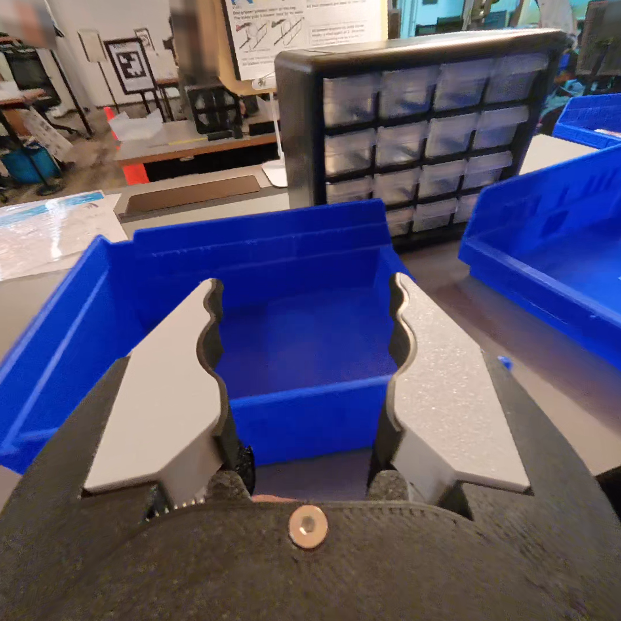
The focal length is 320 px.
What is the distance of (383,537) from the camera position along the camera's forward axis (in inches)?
1.93

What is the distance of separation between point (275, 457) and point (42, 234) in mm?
584

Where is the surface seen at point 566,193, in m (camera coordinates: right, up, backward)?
(0.303, 0.139, -0.381)

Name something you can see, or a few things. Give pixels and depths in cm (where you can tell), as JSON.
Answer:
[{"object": "grey counter", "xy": [9, 343]}, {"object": "plastic-wrapped sheet", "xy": [34, 231], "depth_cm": 54.6}, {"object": "black plastic cabinet", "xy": [416, 129], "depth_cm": 33.6}]

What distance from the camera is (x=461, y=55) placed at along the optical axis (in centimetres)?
29.6

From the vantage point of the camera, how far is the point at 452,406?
0.245ft

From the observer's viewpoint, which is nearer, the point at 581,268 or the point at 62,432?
the point at 62,432

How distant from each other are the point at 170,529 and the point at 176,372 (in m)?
0.041

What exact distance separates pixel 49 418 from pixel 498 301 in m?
0.404

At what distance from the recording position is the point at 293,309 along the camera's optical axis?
0.357m

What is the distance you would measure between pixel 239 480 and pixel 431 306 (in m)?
0.081

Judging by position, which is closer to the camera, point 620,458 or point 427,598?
point 427,598

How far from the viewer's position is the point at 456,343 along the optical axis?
0.094 m

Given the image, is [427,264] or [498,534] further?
[427,264]

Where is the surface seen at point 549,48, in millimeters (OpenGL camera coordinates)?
(232, 255, -313)

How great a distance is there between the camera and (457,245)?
0.434m

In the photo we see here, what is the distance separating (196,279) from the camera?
0.340 metres

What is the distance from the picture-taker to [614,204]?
444 millimetres
